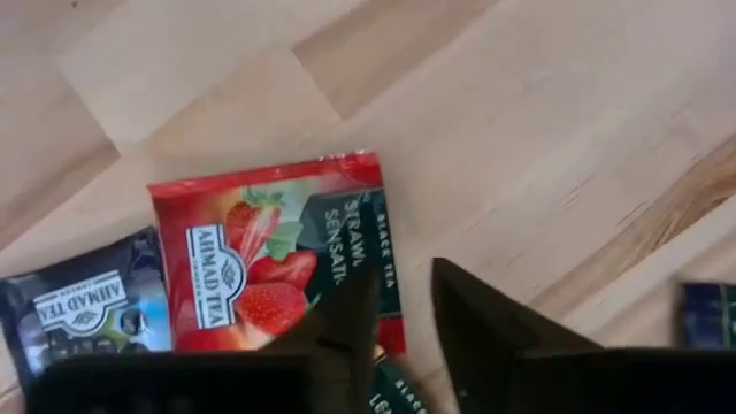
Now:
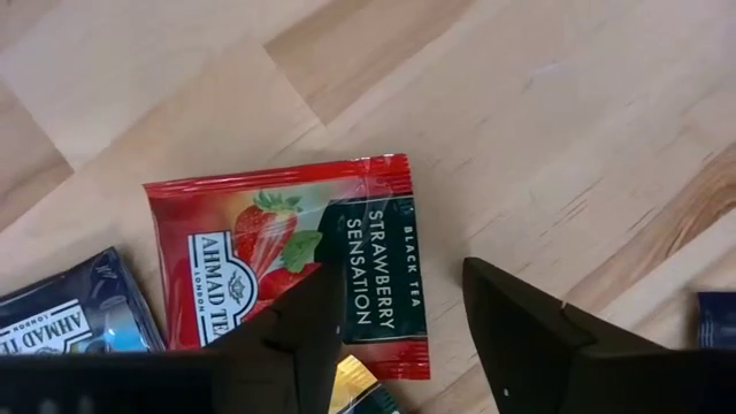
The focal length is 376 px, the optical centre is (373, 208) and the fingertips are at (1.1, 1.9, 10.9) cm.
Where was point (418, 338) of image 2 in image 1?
[393, 316]
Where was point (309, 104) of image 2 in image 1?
[331, 101]
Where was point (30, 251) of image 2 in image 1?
[79, 226]
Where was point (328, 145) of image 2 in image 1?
[344, 139]
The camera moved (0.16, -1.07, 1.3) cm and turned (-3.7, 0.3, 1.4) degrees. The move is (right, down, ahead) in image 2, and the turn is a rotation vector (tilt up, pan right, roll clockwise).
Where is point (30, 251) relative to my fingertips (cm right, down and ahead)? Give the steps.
Match in image 1: (79, 226)
Lens distortion: small
With the camera's turn undone = (79, 226) rotated by (3.7, -0.3, -1.4) degrees = (77, 209)
Disparity in x = 77 - 30 = 47 px
Pixels from centre = 77 - 373 = -296 px
Depth = (focal length × move right - pixels from centre × move ahead) / disparity = (376 × 0.16 - (-296) × 1.3) / 47 = (60.16 - (-384.8)) / 47 = 444.96 / 47 = 9.5 cm
Right of the camera ≈ -8.8 cm
Down from the camera ≈ 1.1 cm
From the fingertips = (right, down, depth) - fingertips = (-8.8, 1.1, 9.5) - (1.1, 1.9, 10.9) = (-9.9, -0.8, -1.4) cm
Between the fingers? no
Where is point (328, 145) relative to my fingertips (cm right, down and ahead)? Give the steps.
Match in image 1: (344, 139)
Lens distortion: small
With the camera's turn undone = (344, 139) rotated by (3.7, -0.3, -1.4) degrees = (340, 114)
Disparity in y = 114 - 145 = -31 px
Pixels from centre = 114 - 208 = -94 px
Depth = (focal length × move down - pixels from centre × move ahead) / disparity = (376 × (-1.07) - (-94) × 1.3) / (-31) = (-402.32 - (-122.2)) / (-31) = -280.12 / (-31) = 9.0 cm
Right of the camera = (x - centre x) × depth / focal length = (328 - 373) × 9.0 / 376 = -1.1 cm
Down from the camera = (y - centre y) × depth / focal length = (145 - 208) × 9.0 / 376 = -1.5 cm
From the fingertips = (right, down, depth) - fingertips = (-1.1, -1.5, 9.0) - (1.1, 1.9, 10.9) = (-2.2, -3.4, -1.9) cm
Between the fingers? no
